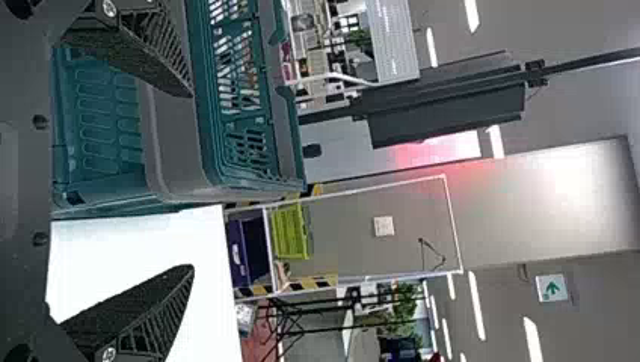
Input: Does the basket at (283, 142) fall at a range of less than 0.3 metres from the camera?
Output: no
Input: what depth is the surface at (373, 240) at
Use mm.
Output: 2200 millimetres
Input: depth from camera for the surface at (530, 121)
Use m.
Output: 3.025 metres
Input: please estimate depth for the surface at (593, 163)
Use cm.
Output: 199.8 centimetres
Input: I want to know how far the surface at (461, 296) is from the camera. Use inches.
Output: 155.0 inches
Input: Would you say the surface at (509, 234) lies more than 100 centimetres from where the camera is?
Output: yes
